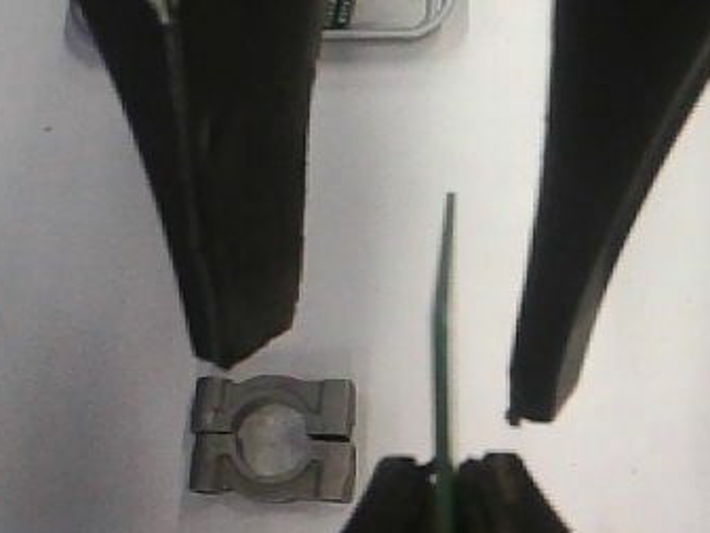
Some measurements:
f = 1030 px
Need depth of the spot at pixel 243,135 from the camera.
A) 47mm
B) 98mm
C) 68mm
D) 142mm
D)
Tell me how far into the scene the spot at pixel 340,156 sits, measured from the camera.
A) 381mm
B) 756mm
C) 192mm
A)
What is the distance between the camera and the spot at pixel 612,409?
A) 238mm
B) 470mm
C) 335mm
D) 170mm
C)
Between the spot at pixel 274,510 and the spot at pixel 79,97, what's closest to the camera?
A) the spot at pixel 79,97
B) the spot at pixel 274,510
B)
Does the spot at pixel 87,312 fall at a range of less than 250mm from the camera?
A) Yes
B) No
B)
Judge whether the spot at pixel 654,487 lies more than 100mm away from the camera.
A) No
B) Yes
B)
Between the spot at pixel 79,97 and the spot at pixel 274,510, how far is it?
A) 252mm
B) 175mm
B)
